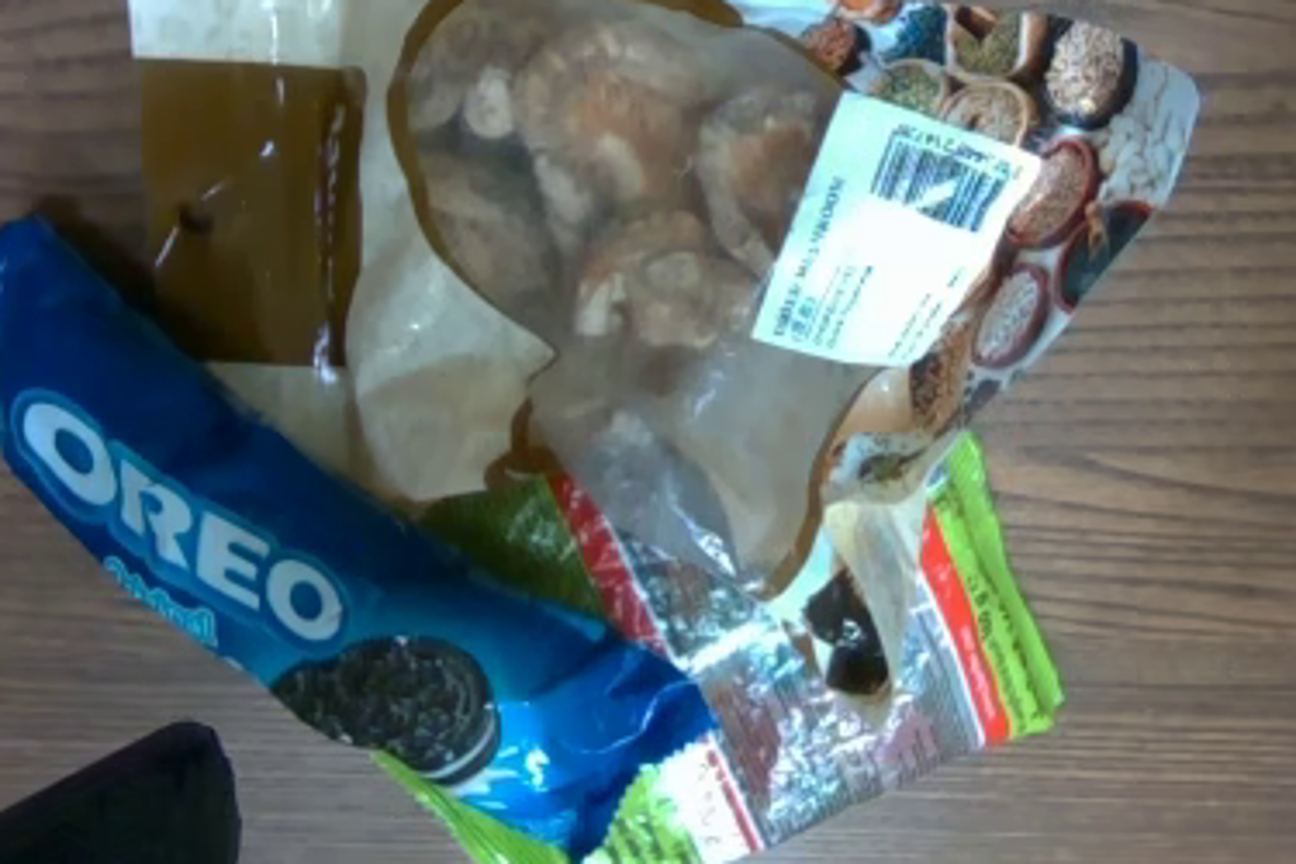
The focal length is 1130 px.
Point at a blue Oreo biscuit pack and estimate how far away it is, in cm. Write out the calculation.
Location: (433, 668)
Endpoints: (227, 657), (349, 485)
Size in the image = sqrt((349 - 227)^2 + (657 - 485)^2) = 211 px
True size ≈ 4.2 cm
Depth = focal length * true size / size in the image = 1130 * 4.2 / 211 = 22.5 cm
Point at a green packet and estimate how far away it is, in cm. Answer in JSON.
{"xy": [810, 751], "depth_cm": 29.1}
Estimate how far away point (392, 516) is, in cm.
24.2
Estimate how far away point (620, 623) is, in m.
0.26
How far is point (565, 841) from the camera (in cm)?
25.6
